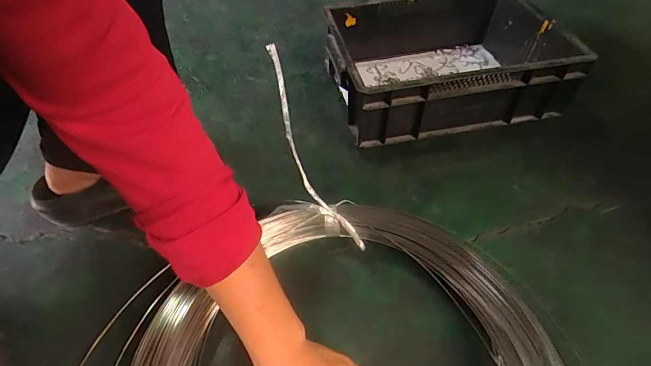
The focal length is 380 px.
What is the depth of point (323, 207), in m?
0.441
